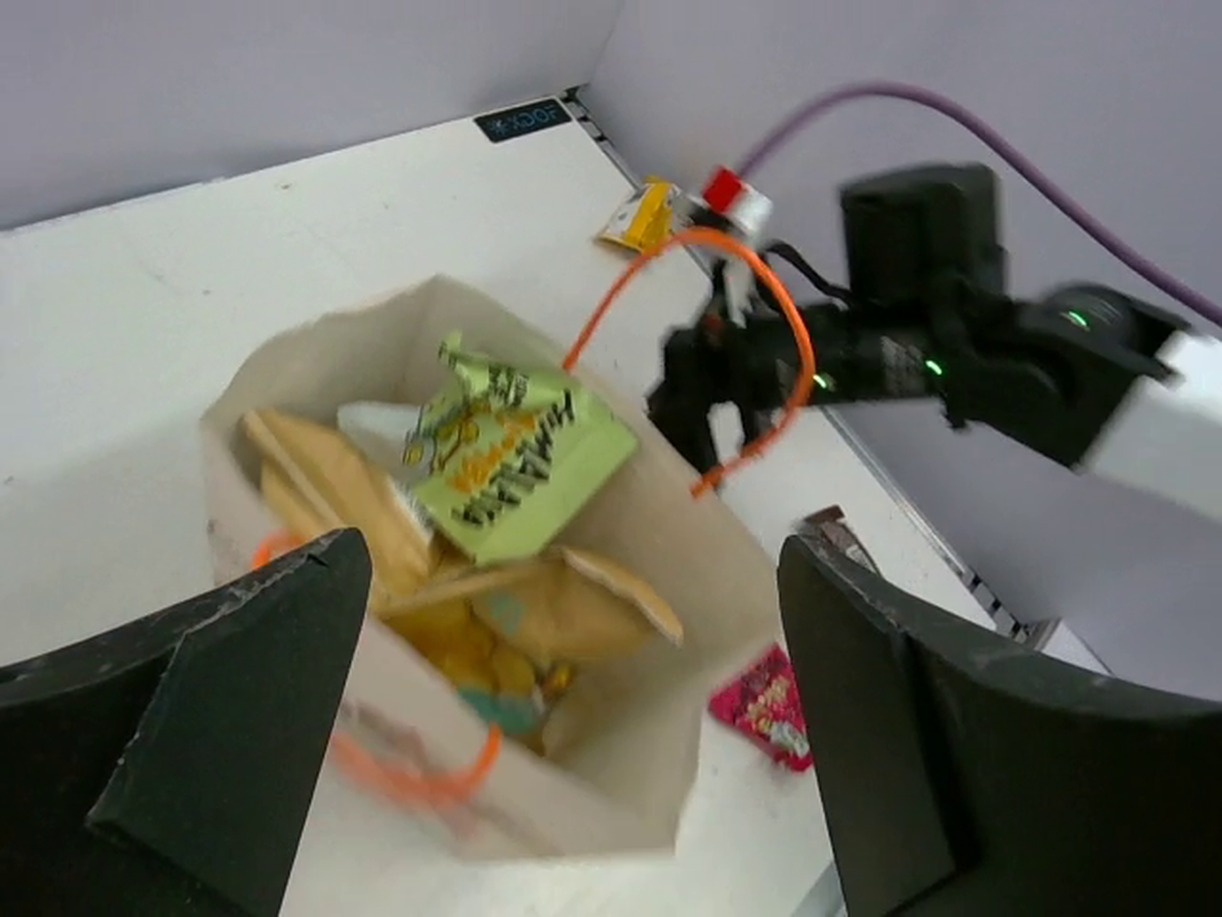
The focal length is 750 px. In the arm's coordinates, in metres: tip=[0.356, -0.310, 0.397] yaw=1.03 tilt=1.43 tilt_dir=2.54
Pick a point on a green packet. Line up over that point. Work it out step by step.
Green packet: at (516, 447)
Where the gripper would land: (431, 697)
Offset right in the picture ≈ 0.025 m
Offset up in the picture ≈ 0.108 m
Picture right, in the arm's axes = (cos(yaw), sin(yaw)) = (cos(1.03), sin(1.03)) = (0.515, 0.857)
Picture up, in the arm's axes = (-sin(yaw), cos(yaw)) = (-0.857, 0.515)
Move = offset right × picture right + offset up × picture up = 0.025 × (0.515, 0.857) + 0.108 × (-0.857, 0.515) = (-0.080, 0.077) m
Goal = tip + move = (0.356, -0.310) + (-0.080, 0.077) = (0.276, -0.233) m
Distance to move = √((-0.080)² + 0.077²) = 0.111 m
Lined up before the move (within 0.02 m)? 0.111 ≥ 0.02, so no
